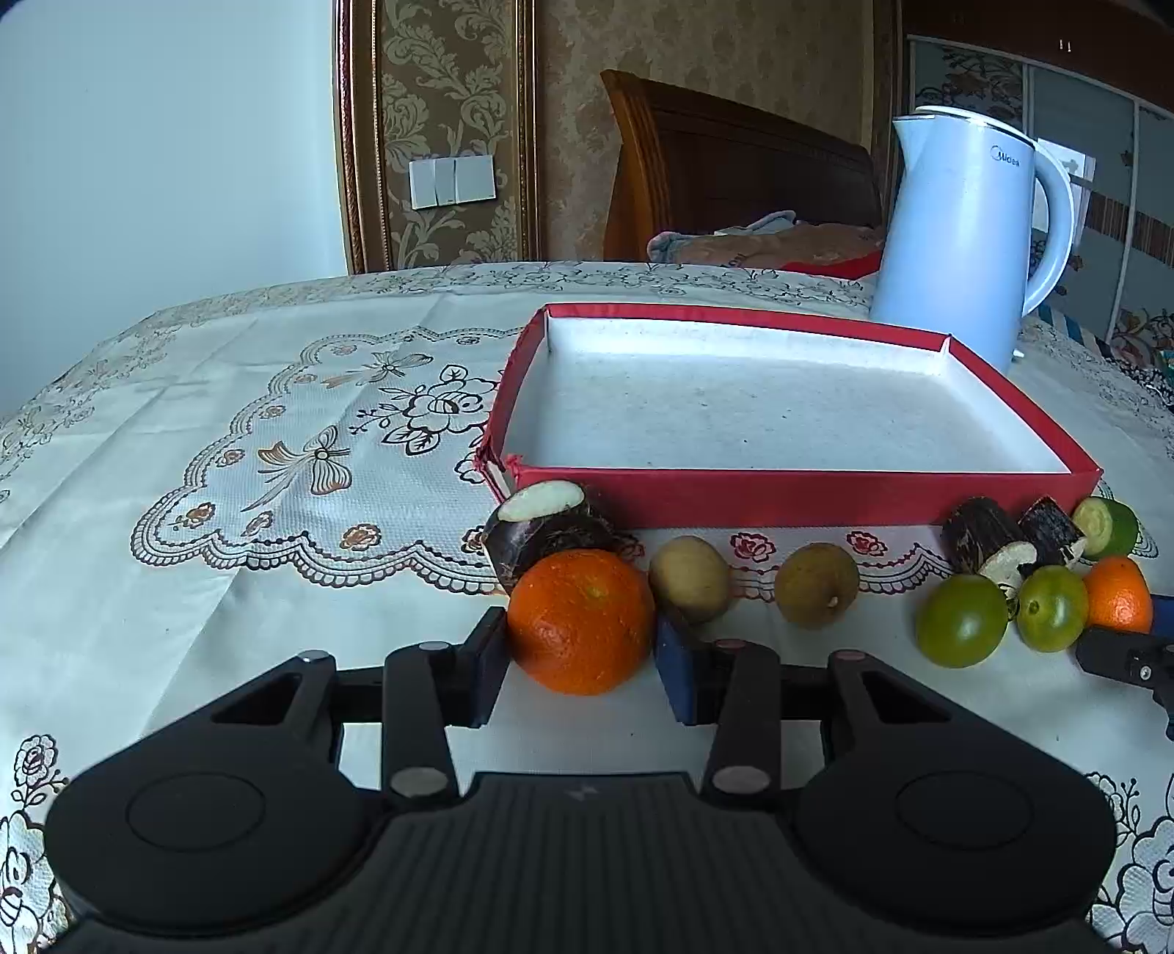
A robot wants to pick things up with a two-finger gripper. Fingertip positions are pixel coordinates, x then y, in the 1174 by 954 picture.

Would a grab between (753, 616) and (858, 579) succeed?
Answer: Yes

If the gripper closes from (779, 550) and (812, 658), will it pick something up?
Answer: Yes

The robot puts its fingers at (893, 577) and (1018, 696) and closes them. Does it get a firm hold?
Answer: Yes

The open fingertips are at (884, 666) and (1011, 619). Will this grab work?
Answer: Yes

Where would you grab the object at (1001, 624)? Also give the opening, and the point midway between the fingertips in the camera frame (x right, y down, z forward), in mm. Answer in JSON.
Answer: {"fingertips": [[867, 586], [1035, 680]], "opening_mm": 79, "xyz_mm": [134, 52, 158]}

